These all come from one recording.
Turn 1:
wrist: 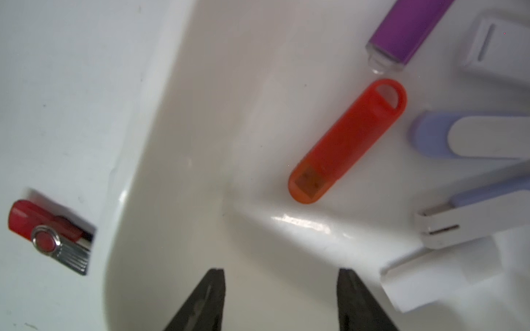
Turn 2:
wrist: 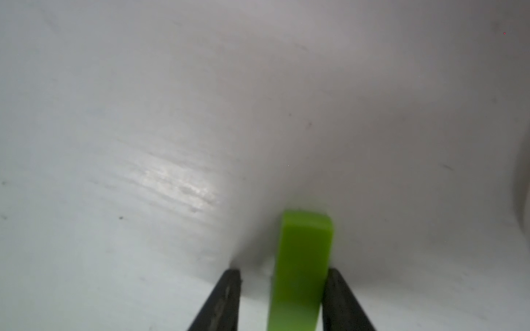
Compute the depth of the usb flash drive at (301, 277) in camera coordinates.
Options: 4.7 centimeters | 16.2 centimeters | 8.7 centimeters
8.7 centimeters

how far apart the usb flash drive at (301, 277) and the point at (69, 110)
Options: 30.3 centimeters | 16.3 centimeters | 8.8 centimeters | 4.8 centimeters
8.8 centimeters

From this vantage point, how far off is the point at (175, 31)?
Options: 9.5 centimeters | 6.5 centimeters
6.5 centimeters

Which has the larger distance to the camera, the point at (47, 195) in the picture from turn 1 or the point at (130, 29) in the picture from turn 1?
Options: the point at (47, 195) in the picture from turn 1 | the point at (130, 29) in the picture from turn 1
the point at (47, 195) in the picture from turn 1

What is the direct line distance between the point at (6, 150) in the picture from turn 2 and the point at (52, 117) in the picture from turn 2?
1.9 centimeters

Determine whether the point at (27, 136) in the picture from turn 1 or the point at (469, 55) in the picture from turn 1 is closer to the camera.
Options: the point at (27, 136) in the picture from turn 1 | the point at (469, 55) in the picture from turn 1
the point at (469, 55) in the picture from turn 1

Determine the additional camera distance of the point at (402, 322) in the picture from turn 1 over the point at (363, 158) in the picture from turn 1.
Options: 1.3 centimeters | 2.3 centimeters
2.3 centimeters

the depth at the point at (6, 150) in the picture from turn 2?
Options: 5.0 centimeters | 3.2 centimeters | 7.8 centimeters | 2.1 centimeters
7.8 centimeters

